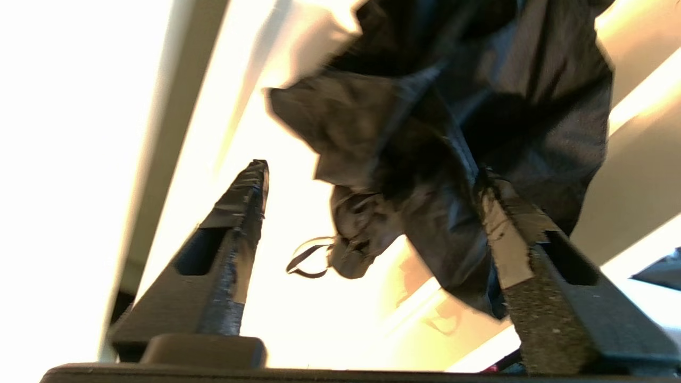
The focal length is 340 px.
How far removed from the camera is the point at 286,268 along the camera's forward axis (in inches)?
12.90

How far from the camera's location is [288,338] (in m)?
0.388

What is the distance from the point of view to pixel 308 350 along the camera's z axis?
15.74 inches

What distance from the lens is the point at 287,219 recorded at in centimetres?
29.6

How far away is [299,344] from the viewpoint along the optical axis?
394mm
